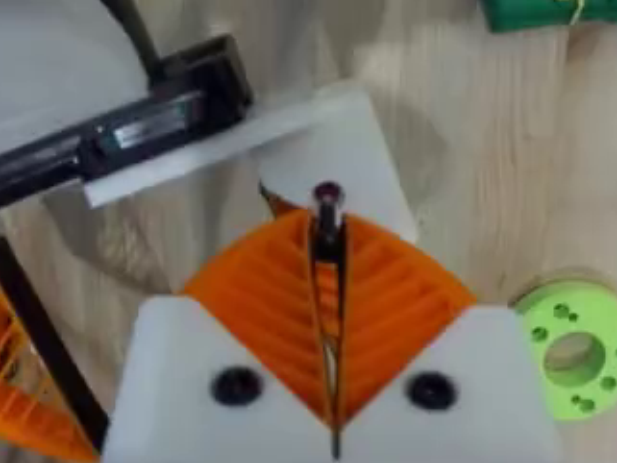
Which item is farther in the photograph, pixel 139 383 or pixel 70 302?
pixel 70 302

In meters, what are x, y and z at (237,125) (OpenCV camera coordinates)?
(-0.020, -0.030, 0.197)

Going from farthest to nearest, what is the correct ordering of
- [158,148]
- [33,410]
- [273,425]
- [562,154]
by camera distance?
[562,154]
[33,410]
[158,148]
[273,425]

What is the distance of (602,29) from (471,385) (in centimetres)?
30.5

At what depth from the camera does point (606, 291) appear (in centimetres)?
41.6

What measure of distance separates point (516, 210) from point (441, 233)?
46 millimetres

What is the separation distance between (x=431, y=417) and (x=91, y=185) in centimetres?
11.7

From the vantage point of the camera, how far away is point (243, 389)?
0.139 meters

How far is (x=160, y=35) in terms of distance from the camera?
1.216 ft

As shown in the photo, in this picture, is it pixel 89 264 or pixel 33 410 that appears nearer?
pixel 33 410

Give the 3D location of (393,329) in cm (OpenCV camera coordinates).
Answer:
(1.9, 2.2, 16.0)

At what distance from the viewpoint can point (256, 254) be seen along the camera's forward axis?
0.582 ft

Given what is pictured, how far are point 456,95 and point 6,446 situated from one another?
0.355 m

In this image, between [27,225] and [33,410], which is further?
[27,225]

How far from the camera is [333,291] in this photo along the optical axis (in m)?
0.174

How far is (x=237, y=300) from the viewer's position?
167 mm

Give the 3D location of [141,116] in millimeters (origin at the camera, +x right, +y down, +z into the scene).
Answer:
(-45, -31, 190)

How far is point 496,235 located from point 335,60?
14.1 cm

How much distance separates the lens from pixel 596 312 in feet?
1.356

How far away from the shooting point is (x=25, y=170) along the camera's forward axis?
19.4 centimetres

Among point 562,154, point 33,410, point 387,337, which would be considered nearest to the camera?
point 387,337

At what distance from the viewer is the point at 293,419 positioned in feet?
0.436
